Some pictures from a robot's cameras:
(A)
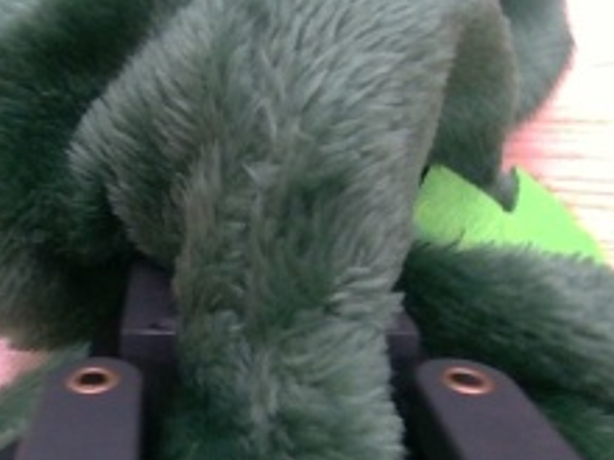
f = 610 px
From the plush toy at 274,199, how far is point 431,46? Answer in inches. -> 1.0 inches
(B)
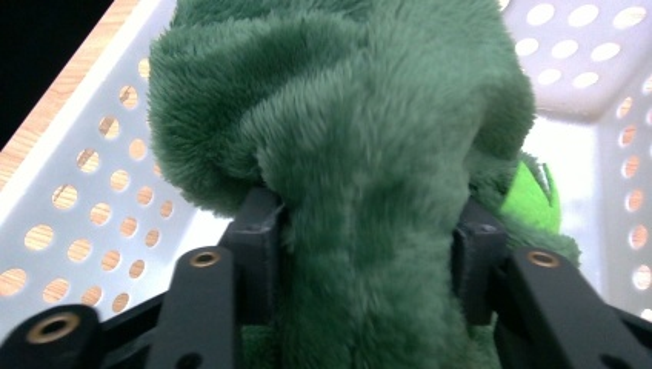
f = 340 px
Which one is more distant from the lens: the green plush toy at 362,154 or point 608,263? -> point 608,263
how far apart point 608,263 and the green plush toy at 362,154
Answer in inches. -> 5.0 inches
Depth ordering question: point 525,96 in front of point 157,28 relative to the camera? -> yes
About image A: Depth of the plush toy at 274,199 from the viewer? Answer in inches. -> 2.7 inches
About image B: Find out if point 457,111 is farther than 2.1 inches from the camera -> yes
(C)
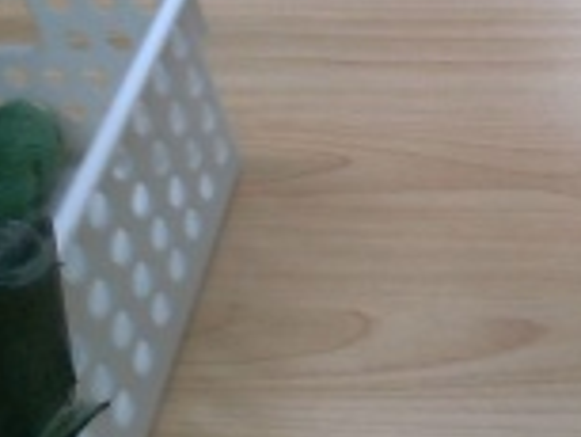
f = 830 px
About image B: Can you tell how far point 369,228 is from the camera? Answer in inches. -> 2.8 inches
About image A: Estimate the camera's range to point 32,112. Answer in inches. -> 3.1 inches
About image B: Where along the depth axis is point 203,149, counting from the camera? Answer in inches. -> 3.3 inches
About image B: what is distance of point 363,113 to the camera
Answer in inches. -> 2.7 inches
